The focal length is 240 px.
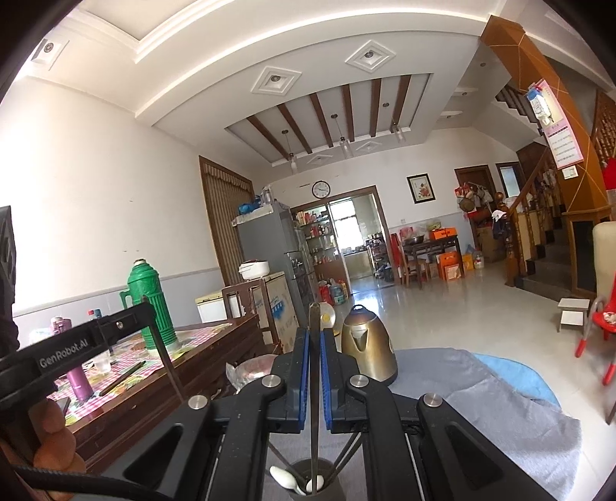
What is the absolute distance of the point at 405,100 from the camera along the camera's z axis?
107.43 inches

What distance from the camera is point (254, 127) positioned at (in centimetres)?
281.2

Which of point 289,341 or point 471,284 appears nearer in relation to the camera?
point 289,341

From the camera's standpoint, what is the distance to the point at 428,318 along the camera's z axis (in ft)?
7.699

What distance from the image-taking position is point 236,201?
11.412 ft

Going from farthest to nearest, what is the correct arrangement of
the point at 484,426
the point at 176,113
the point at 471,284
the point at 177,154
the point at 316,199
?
the point at 316,199
the point at 471,284
the point at 177,154
the point at 176,113
the point at 484,426

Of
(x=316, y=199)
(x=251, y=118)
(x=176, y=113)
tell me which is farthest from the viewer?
(x=316, y=199)

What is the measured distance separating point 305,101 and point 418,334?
2906mm

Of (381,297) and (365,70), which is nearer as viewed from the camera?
(365,70)

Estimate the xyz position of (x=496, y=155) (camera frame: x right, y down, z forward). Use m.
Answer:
(4.258, -2.302, 3.841)

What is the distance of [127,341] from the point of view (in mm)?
995

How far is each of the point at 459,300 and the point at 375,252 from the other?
94.43 inches

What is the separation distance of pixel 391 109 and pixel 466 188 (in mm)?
2452

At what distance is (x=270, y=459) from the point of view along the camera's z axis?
357 mm

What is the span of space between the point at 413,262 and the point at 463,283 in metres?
1.143

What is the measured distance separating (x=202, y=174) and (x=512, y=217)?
12.820 feet

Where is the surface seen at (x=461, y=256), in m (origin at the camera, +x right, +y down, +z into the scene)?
(2.703, 0.053, 3.563)

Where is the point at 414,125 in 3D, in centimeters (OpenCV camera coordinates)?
(185.3, -225.4, 349.0)

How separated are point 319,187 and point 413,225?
202.3 centimetres

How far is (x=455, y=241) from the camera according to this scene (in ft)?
11.624

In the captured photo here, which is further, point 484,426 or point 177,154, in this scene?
point 177,154

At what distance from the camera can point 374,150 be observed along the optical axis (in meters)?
4.361

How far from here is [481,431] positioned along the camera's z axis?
252 mm
